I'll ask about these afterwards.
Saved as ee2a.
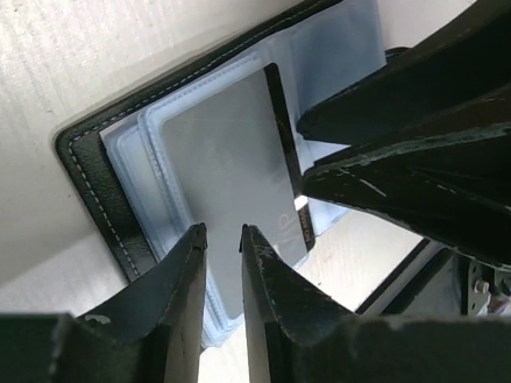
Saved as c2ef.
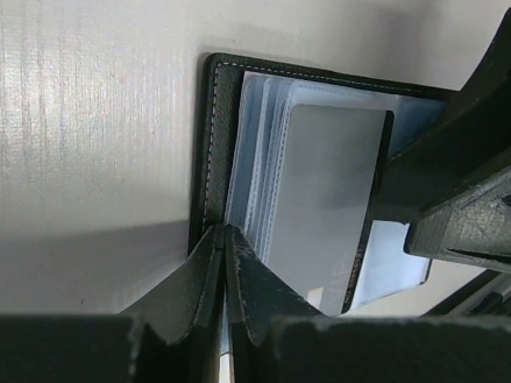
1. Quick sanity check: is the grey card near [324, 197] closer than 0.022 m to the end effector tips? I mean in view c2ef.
no
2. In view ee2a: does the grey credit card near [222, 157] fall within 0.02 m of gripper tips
no
